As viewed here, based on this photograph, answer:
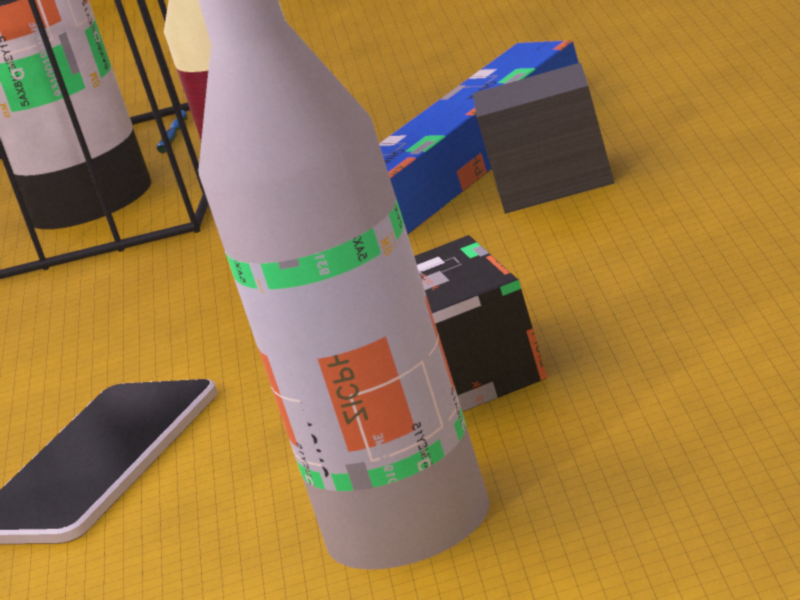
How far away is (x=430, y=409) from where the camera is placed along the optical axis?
1024mm

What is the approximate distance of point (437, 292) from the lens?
1.159 m

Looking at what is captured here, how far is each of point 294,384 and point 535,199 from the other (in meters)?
0.397

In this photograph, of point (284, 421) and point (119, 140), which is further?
point (119, 140)

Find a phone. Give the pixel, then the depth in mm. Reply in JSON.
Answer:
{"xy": [97, 459], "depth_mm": 1213}

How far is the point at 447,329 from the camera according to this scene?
114.5cm

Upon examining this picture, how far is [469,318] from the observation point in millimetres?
1146

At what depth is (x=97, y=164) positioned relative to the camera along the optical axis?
1574 millimetres

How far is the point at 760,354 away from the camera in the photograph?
112.6 cm

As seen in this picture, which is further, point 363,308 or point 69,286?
point 69,286

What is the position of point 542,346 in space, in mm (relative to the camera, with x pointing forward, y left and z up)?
(1204, -72, -23)

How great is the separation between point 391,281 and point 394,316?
0.015 meters

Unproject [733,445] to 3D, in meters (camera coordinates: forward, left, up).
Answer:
(1.053, -0.147, -0.064)

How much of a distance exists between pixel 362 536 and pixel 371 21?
849 mm

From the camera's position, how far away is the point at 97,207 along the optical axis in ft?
5.190

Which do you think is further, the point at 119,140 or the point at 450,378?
the point at 119,140

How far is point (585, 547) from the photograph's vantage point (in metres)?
1.009

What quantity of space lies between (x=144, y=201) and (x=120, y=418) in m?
0.362
